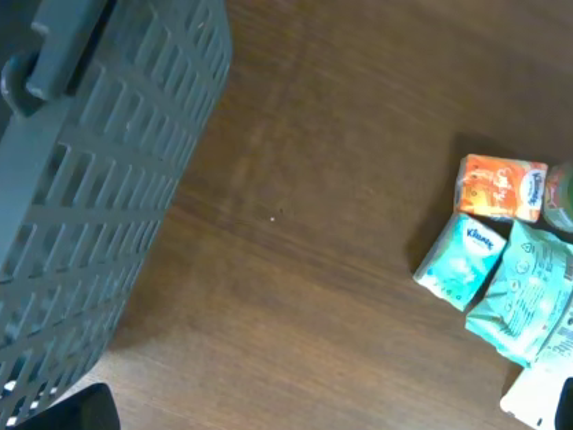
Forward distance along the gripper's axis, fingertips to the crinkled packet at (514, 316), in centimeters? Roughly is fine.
About 25 cm, forward only.
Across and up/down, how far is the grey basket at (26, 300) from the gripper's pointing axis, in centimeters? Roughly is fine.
It's 15 cm left and 4 cm down in the gripper's frame.
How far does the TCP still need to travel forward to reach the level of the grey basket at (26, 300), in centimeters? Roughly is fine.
Looks like 11 cm.
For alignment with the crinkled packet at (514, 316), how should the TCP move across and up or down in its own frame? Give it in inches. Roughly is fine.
You'd move 6 in right and 6 in down.
